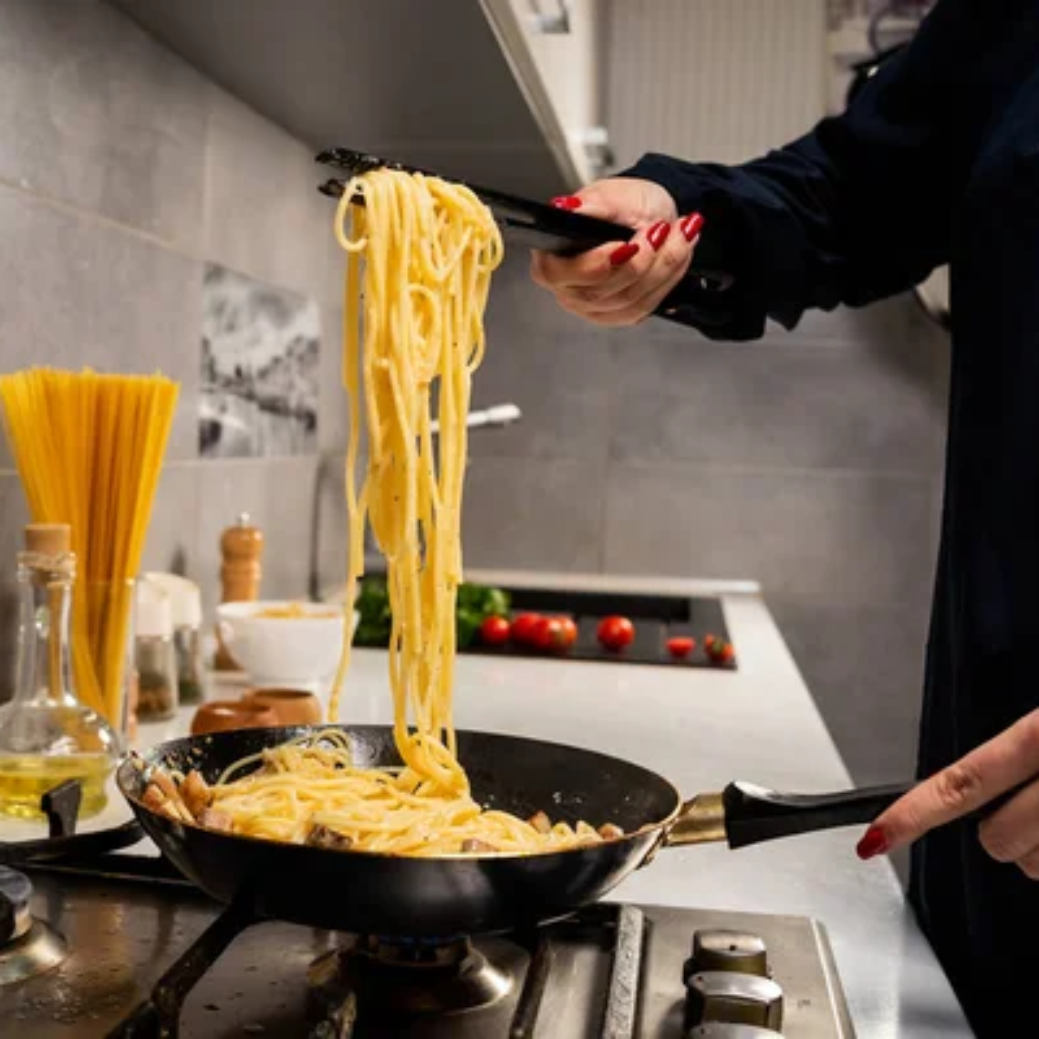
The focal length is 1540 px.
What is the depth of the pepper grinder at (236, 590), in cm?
209.8
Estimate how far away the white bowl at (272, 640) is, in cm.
181.1
